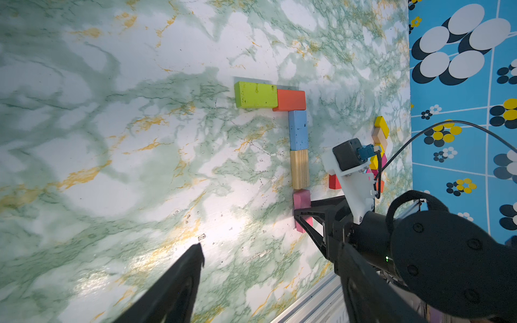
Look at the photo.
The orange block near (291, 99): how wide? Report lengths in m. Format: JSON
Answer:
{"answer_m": 0.030}
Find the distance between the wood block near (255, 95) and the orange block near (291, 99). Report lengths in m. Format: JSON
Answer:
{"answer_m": 0.066}
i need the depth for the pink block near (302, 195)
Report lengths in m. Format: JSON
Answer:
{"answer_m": 0.295}
